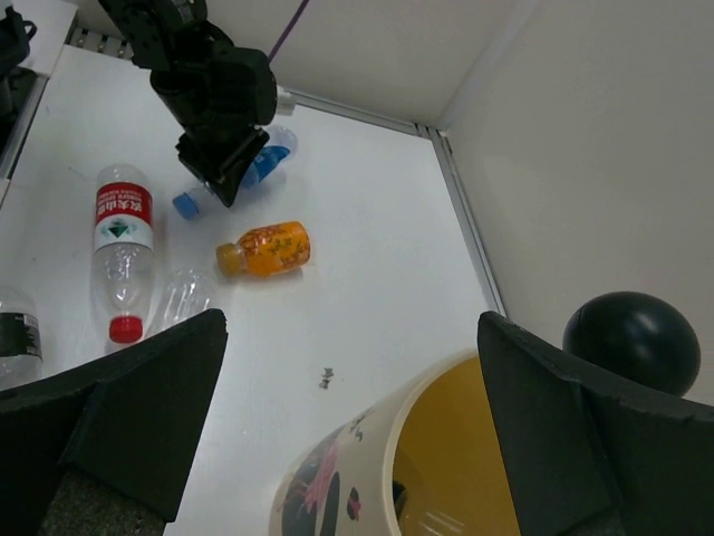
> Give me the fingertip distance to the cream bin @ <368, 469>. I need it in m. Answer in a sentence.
The fingertips are 0.184 metres from the cream bin @ <368, 469>.
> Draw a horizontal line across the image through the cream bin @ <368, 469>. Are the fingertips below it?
No.
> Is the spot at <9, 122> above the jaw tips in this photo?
Yes.
